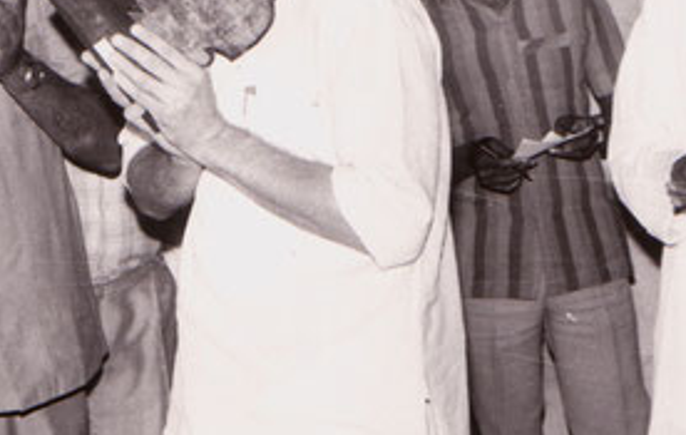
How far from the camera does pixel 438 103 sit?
94.1 inches

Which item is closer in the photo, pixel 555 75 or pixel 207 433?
pixel 207 433

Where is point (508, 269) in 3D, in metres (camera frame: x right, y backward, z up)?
(0.42, -4.08, -0.13)

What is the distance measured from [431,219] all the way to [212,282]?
0.34 metres

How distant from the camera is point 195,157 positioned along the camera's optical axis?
225cm

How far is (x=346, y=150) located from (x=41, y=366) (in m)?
1.33

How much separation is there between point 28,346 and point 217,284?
1.09 metres

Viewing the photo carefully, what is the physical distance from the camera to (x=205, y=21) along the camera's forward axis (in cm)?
225

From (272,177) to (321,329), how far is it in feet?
0.81

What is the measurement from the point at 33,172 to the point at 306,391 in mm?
1279

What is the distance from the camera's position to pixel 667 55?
3.29 m

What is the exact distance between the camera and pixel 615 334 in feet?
13.3

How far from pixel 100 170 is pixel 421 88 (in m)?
1.34

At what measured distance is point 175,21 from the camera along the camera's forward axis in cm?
225

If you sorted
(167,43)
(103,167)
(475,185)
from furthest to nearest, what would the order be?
1. (475,185)
2. (103,167)
3. (167,43)

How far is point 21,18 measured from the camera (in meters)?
3.24

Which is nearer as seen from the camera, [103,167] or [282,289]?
[282,289]

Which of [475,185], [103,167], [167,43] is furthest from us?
[475,185]

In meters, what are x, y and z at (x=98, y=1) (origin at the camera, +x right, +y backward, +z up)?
(-0.36, -2.29, 0.32)

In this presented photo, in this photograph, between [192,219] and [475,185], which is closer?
[192,219]

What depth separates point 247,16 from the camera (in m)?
2.27

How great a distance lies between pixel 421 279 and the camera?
2381mm

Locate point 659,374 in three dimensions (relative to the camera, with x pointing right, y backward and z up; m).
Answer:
(0.65, -3.31, -0.32)
